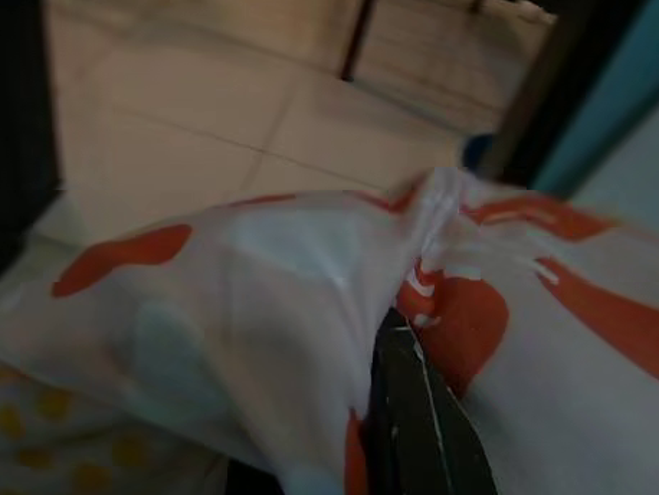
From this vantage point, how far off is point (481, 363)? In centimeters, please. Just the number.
9
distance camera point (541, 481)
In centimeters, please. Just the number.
8
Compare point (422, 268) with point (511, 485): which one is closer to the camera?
point (511, 485)
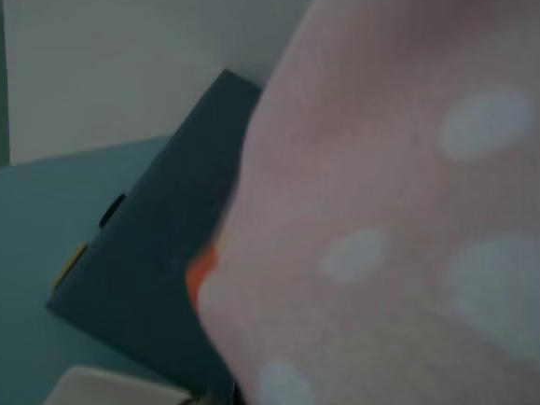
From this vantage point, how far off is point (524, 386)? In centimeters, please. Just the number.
6
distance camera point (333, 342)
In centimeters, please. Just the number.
8
